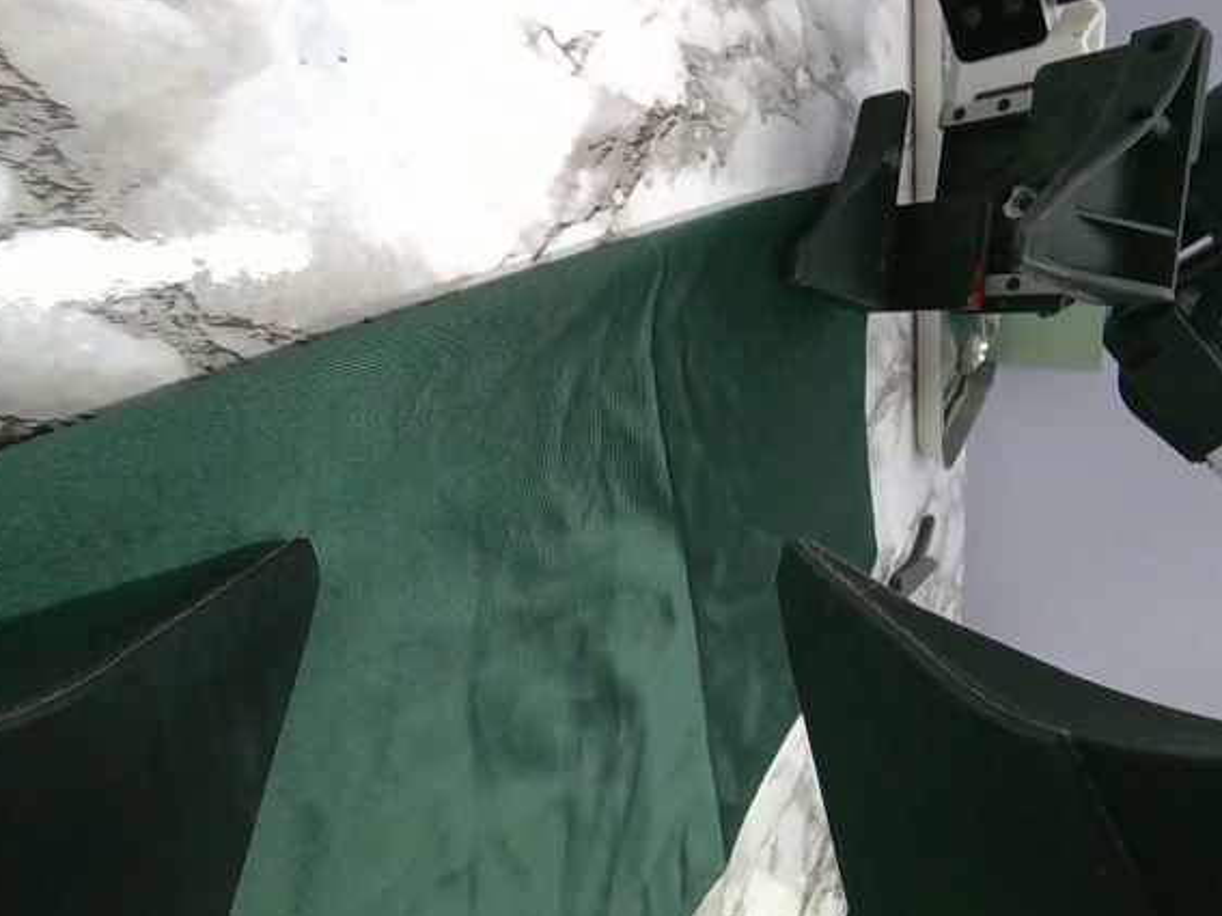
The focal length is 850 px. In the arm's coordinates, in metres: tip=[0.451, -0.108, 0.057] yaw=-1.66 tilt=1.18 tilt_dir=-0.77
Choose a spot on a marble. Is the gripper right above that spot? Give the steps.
Marble: at (179, 151)
Going straight down, the gripper lands at: (389, 540)
Error right in the image ≈ -0.042 m
Error up in the image ≈ 0.067 m
Image right, in the arm's axes = (cos(yaw), sin(yaw)) = (cos(-1.66), sin(-1.66)) = (-0.089, -0.996)
Image up, in the arm's axes = (-sin(yaw), cos(yaw)) = (0.996, -0.089)
Move = error right × image right + error up × image up = -0.042 × (-0.089, -0.996) + 0.067 × (0.996, -0.089) = (0.070, 0.036) m
Goal = tip + move = (0.451, -0.108) + (0.070, 0.036) = (0.521, -0.072) m
Distance to move = √(0.070² + 0.036²) = 0.079 m
Lined up (within 0.02 m)? 0.079 ≥ 0.02, so no
